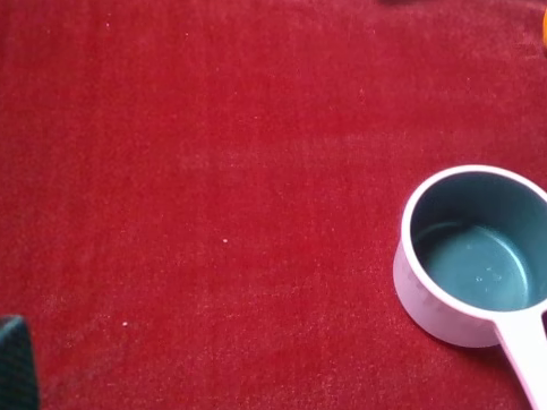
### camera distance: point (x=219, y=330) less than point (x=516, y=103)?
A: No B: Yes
B: Yes

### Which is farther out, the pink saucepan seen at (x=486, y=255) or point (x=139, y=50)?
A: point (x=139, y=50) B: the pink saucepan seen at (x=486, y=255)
A: point (x=139, y=50)

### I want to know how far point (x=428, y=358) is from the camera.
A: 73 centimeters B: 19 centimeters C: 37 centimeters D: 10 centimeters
C: 37 centimeters

